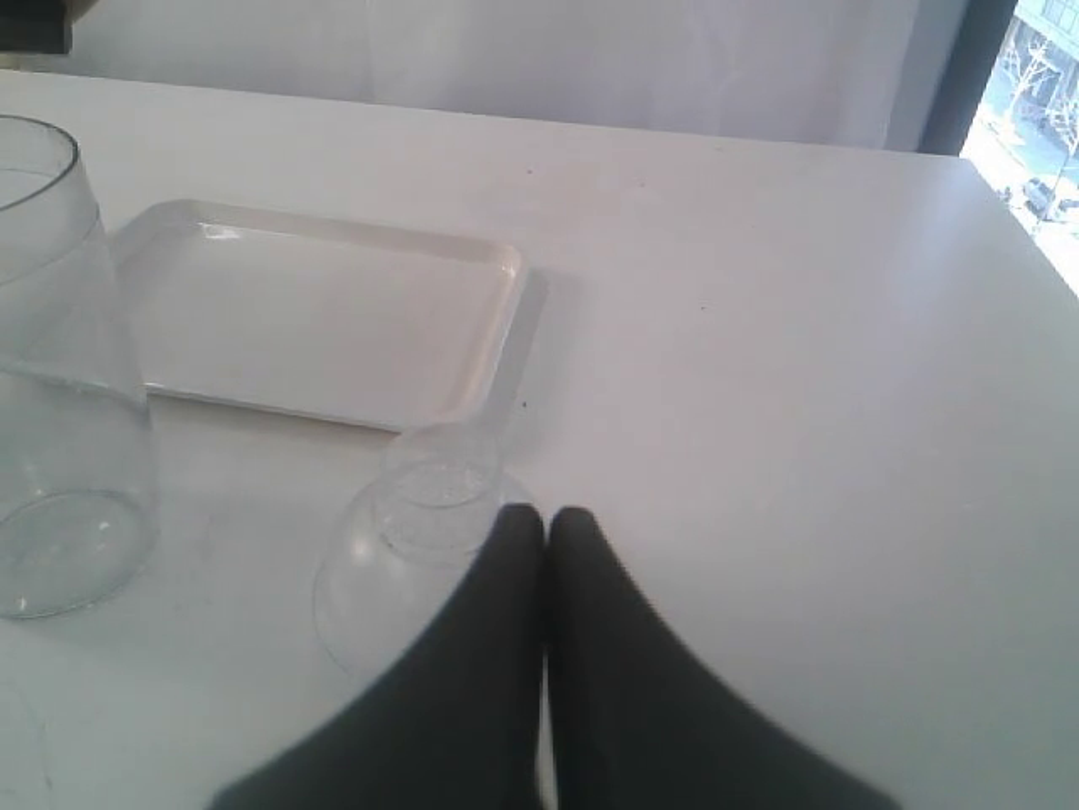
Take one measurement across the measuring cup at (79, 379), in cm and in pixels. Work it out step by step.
Actual span ≈ 15.7 cm
Edge pixels: (79, 157), (79, 608)
Span in pixels = 608 - 157 = 451 px
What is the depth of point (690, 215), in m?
0.588
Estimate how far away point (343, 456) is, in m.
0.374
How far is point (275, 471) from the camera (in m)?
0.364
